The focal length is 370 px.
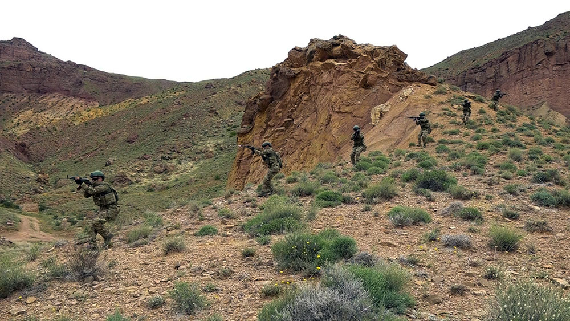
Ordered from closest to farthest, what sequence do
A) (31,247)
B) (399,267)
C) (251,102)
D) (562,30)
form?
(399,267), (31,247), (251,102), (562,30)

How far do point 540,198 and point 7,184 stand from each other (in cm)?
4435

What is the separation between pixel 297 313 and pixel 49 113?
265ft

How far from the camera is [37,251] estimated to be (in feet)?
27.9

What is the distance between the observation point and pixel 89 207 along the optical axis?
2975 centimetres

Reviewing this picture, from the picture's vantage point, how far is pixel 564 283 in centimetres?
493

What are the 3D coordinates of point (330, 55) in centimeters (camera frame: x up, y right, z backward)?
(724, 311, -2516)

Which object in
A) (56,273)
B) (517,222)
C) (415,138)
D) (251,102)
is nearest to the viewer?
(56,273)

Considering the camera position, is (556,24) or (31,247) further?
(556,24)

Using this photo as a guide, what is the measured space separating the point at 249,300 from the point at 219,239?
11.3 ft

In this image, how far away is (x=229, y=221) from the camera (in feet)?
32.0

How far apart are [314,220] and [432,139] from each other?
1092cm

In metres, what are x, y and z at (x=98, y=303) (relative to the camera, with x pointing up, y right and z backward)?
(-1.96, -2.55, -5.02)

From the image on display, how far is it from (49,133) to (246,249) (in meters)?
66.5

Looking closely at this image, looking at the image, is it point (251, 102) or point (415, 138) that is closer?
point (415, 138)

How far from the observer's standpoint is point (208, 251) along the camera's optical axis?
23.5 ft

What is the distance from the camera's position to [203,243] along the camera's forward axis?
7.82 metres

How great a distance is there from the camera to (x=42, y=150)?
5481 centimetres

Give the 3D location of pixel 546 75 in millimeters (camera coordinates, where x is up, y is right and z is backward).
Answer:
(11604, 35707, -50031)

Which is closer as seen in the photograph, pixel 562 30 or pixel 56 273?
pixel 56 273

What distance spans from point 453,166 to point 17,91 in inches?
3464

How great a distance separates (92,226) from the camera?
319 inches

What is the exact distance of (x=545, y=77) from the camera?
50125 mm
